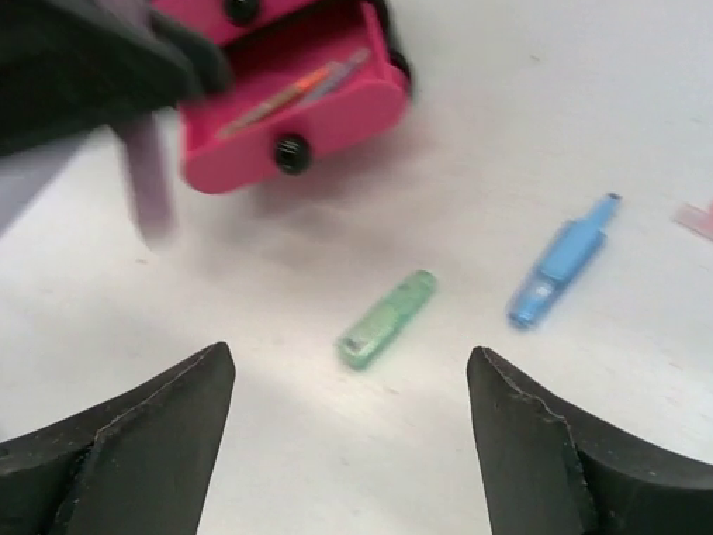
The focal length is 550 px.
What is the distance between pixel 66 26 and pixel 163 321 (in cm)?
37.9

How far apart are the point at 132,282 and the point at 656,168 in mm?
453

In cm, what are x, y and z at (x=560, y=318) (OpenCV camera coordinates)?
(12.9, 3.3, 34.4)

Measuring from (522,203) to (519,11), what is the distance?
23.8 centimetres

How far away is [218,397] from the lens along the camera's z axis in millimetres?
139

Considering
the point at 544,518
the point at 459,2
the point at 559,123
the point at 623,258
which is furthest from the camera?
the point at 459,2

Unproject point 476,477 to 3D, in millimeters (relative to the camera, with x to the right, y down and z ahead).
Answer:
(69, 121, 309)

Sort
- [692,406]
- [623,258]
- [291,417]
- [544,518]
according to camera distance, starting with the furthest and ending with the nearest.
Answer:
1. [291,417]
2. [623,258]
3. [692,406]
4. [544,518]

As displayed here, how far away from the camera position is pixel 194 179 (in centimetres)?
43.0

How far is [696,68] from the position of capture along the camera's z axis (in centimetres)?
41.5

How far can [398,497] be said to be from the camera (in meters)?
0.319

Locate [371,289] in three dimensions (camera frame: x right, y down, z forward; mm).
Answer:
(12, 17, 414)

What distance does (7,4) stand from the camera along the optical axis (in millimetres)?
130

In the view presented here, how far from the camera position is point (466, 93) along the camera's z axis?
1.632 feet

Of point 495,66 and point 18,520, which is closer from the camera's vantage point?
point 18,520

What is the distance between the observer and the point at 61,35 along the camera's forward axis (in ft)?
0.431

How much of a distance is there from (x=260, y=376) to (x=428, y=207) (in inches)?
7.23

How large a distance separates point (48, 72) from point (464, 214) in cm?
32.6

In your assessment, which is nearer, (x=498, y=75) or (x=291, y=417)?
(x=291, y=417)

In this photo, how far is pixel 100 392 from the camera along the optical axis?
1.516 feet

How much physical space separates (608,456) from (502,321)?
0.954ft

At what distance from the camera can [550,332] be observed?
341 millimetres
